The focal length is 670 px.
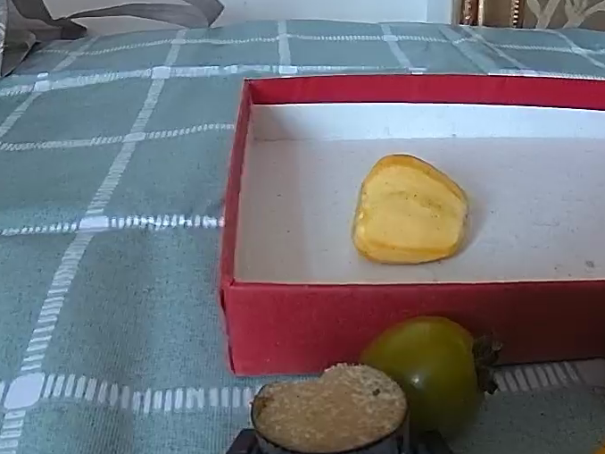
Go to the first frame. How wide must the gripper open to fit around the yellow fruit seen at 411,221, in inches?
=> 1.7 inches
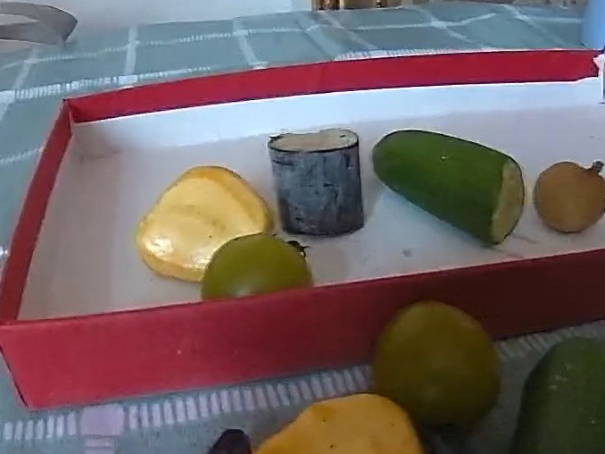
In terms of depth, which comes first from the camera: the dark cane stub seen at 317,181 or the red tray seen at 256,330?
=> the red tray
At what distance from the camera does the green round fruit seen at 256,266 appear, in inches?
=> 7.6 inches
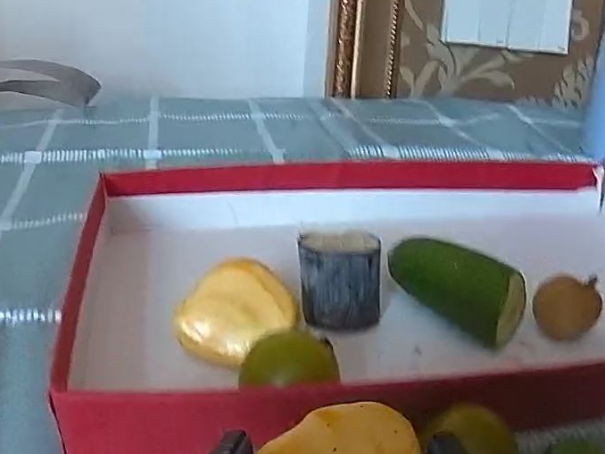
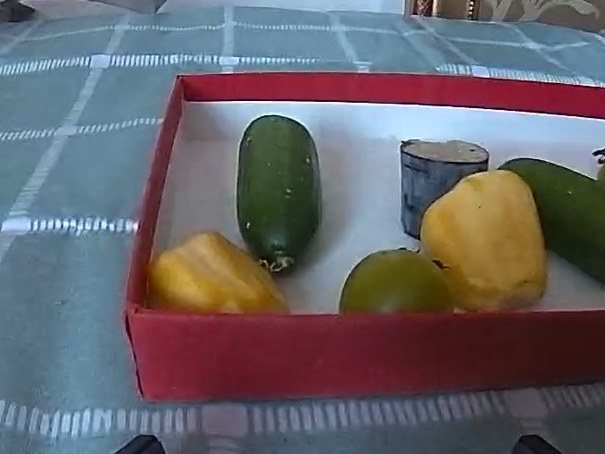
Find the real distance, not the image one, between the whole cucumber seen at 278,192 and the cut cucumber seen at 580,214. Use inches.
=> 4.6 inches
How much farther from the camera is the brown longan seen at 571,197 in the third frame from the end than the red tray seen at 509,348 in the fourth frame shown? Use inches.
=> 2.7 inches
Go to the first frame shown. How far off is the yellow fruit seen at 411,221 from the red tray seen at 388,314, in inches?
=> 2.4 inches
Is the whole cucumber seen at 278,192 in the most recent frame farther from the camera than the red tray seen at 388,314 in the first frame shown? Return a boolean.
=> true
